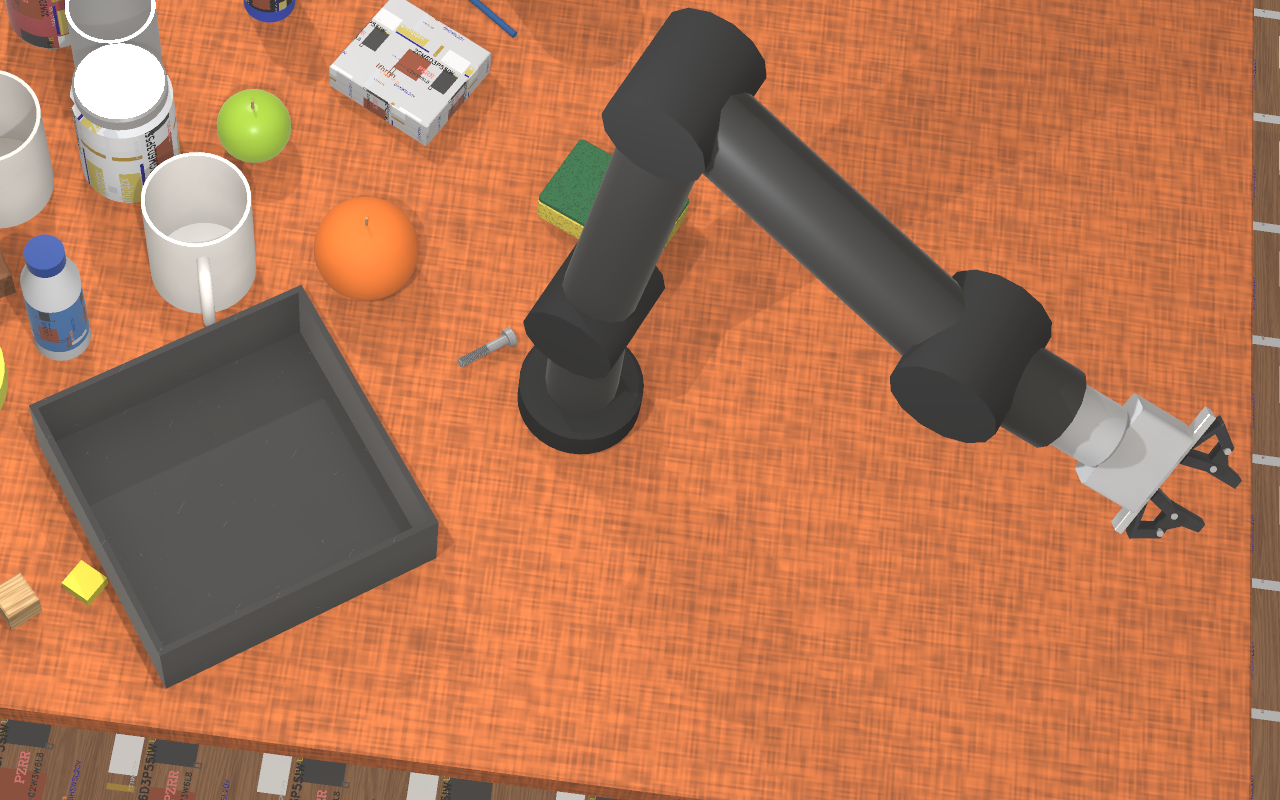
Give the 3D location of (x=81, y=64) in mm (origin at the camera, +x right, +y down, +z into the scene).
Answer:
(-435, -261, 2092)

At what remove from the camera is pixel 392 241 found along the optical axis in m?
2.110

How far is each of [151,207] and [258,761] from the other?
0.829 metres

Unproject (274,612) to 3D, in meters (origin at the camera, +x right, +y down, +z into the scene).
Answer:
(-0.271, 0.157, 1.991)

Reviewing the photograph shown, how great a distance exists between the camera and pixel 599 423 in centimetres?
209.8

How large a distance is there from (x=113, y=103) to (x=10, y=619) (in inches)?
15.97

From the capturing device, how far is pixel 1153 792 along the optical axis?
2.043 metres

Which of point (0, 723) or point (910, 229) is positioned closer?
point (910, 229)

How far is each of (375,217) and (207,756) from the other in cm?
84.3

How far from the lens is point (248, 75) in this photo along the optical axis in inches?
88.52

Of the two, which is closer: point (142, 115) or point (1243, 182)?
point (142, 115)

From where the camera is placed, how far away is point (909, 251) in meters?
1.687

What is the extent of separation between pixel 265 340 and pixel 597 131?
1.121 feet

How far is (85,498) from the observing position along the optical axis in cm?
206.5

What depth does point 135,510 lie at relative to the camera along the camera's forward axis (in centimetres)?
206.4

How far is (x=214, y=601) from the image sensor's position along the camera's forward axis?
2038mm

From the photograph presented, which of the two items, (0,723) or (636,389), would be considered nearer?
(636,389)
